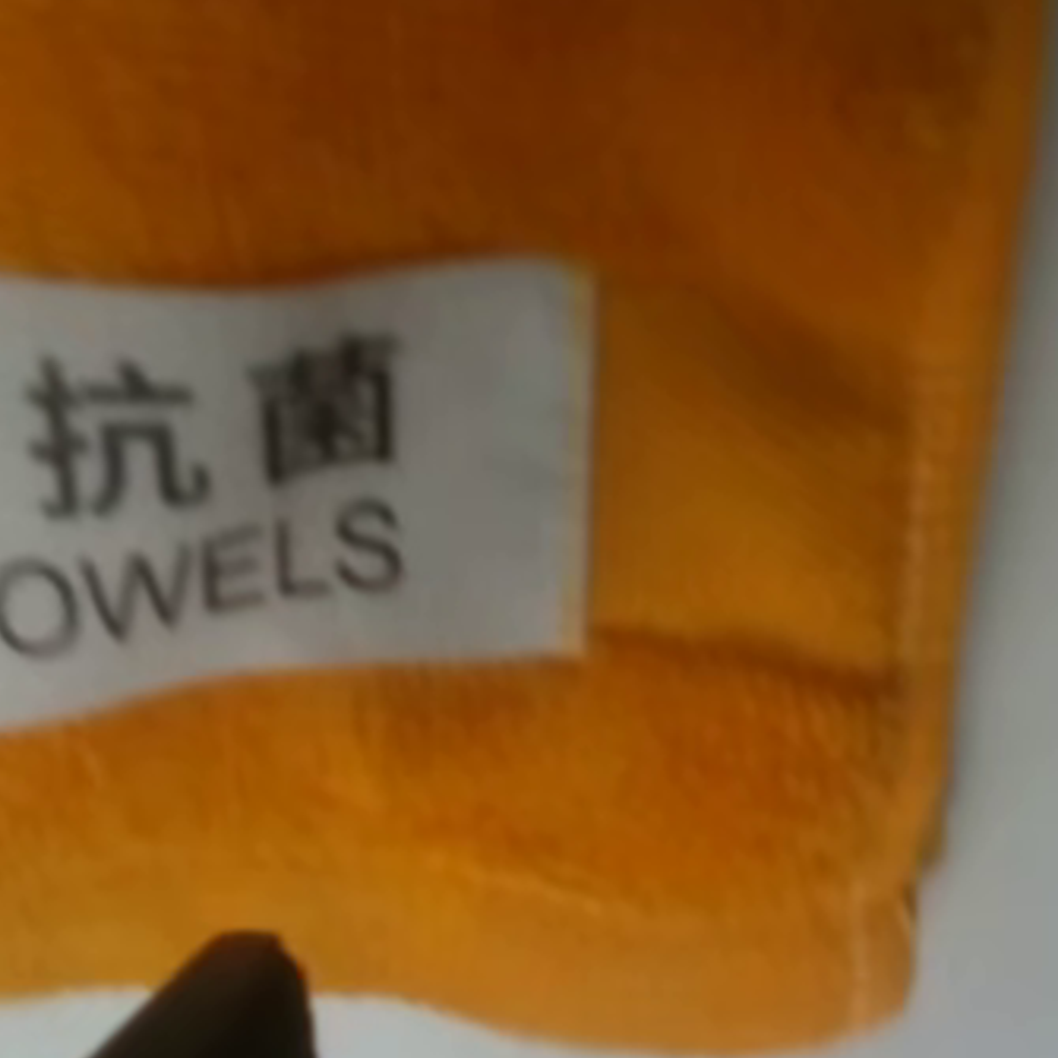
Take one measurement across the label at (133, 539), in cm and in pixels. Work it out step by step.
Actual size ≈ 3.1 cm
Endpoints: (128, 695), (142, 291)
Size in pixels = √((142 − 128)² + (695 − 291)²) = 404 px
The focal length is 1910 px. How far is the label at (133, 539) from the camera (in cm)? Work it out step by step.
Depth = focal length × actual size ÷ size in pixels = 1910 × 3.1 ÷ 404 = 14.7 cm
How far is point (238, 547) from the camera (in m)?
0.14
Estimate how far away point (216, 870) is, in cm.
15.6
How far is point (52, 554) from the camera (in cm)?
14.2
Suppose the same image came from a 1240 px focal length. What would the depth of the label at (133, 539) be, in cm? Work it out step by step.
Depth = focal length × actual size ÷ size in pixels = 1240 × 3.1 ÷ 404 = 9.5 cm
